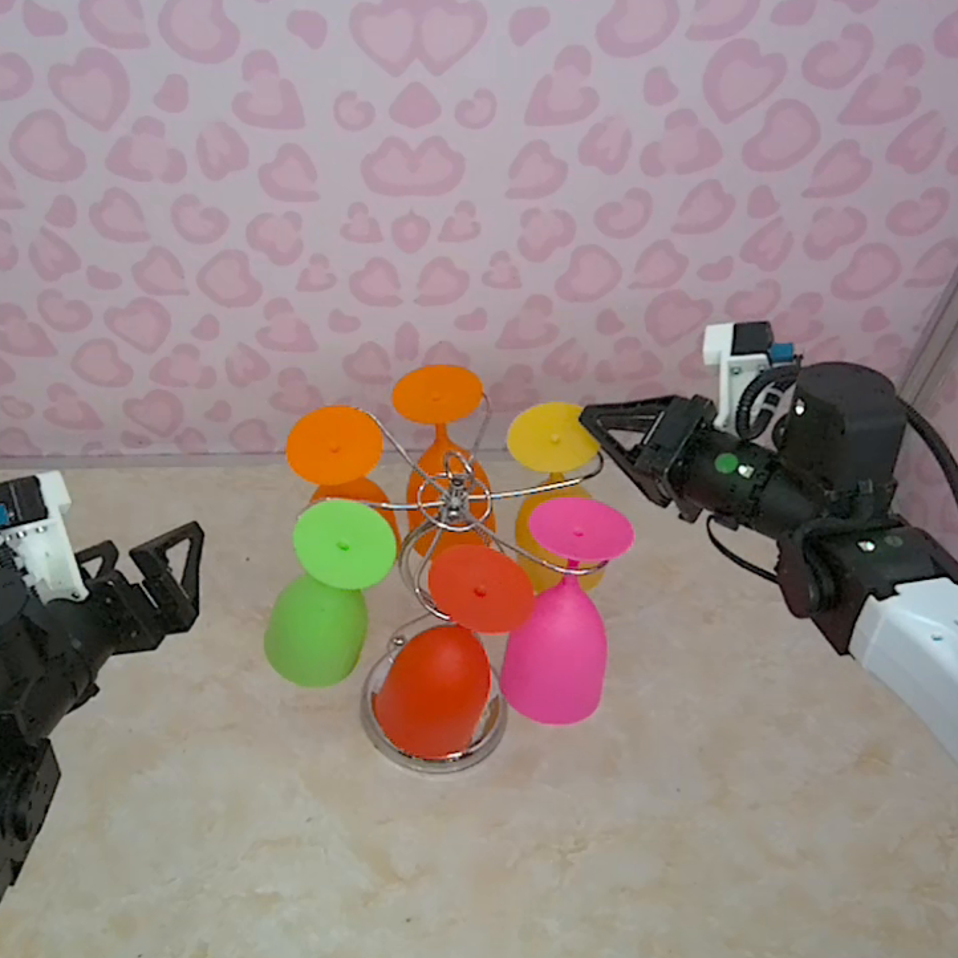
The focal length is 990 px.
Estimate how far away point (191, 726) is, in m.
1.000
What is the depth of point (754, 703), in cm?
101.5
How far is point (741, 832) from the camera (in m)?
0.932
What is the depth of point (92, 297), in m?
1.087
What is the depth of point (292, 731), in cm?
99.5
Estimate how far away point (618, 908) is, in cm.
88.0
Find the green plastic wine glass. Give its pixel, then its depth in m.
(342, 548), 0.712 m
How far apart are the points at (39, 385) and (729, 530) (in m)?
0.815
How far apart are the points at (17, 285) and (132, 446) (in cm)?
25.2
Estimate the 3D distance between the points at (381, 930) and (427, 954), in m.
0.044
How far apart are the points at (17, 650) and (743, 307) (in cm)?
88.1
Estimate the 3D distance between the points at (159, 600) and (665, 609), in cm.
62.5
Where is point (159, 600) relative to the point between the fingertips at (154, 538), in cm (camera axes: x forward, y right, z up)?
-8.3, 2.1, -4.4
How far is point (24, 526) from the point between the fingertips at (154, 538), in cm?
13.3
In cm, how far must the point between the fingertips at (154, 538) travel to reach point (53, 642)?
14.5
